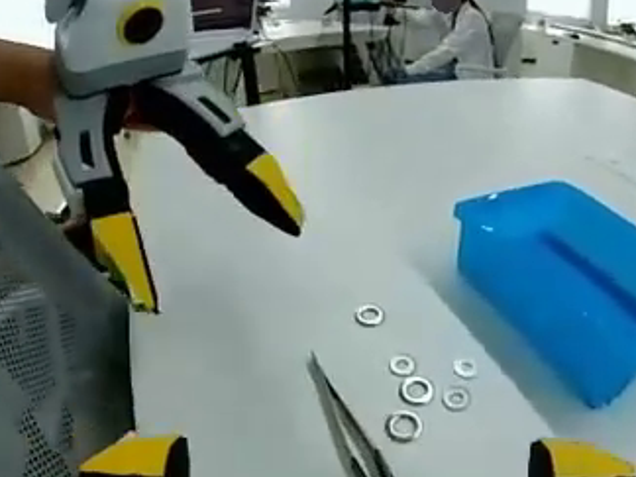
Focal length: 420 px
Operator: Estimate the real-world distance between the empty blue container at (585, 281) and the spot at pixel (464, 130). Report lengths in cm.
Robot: 35.6 centimeters
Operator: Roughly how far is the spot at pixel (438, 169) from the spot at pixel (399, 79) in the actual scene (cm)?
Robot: 187.0 centimeters
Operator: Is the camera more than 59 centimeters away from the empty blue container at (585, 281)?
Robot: no
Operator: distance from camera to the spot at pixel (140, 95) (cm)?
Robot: 21.8 centimeters
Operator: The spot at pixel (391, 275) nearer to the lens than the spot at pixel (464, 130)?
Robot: yes
